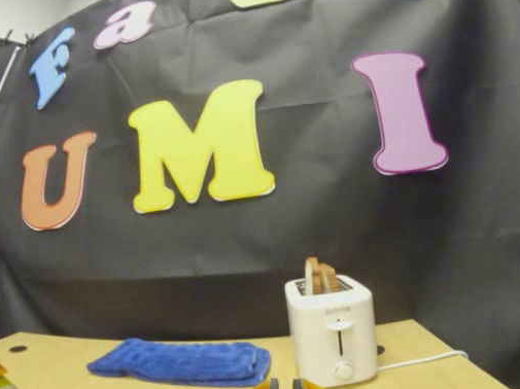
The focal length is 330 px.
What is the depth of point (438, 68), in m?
0.572
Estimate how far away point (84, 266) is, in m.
0.715
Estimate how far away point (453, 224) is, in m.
0.604
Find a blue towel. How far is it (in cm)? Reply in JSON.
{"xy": [210, 364], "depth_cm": 53.2}
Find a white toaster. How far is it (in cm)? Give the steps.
Pixel: (330, 316)
Endpoints: (291, 335), (374, 326)
Apparent size = sqrt((374 - 291)^2 + (335 - 326)^2) = 83 px
Actual size ≈ 11.9 cm
Distance from the camera = focal length * actual size / apparent size = 330 * 11.9 / 83 = 47.3 cm
